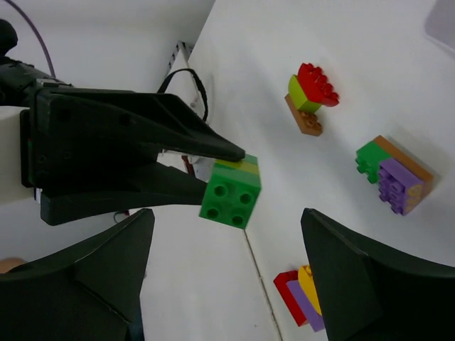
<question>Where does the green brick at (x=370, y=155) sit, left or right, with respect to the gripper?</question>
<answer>Right, as far as I can tell.</answer>
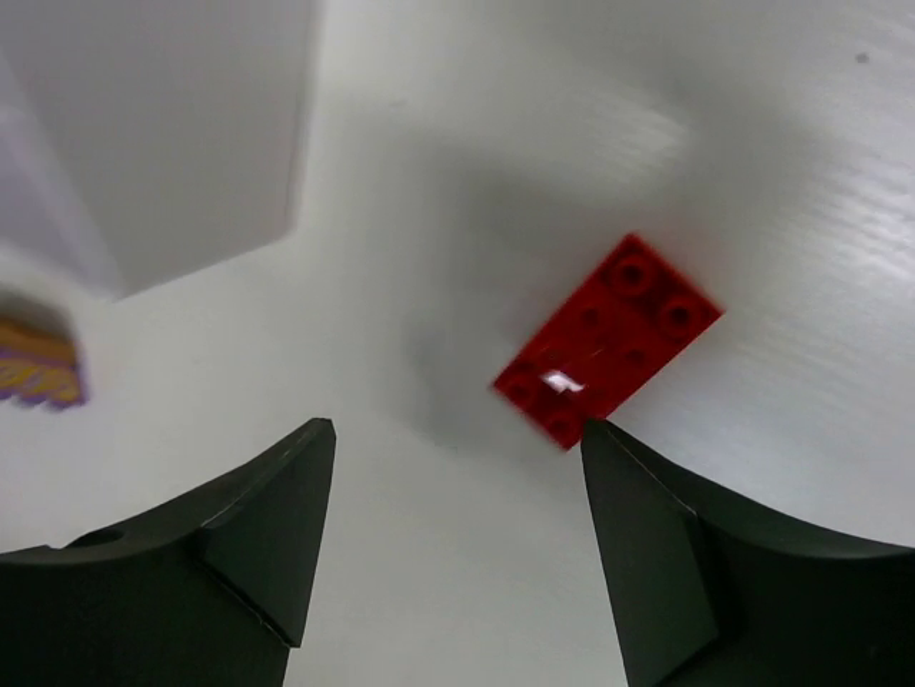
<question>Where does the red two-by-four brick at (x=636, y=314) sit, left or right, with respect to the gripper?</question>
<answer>Right, as far as I can tell.</answer>
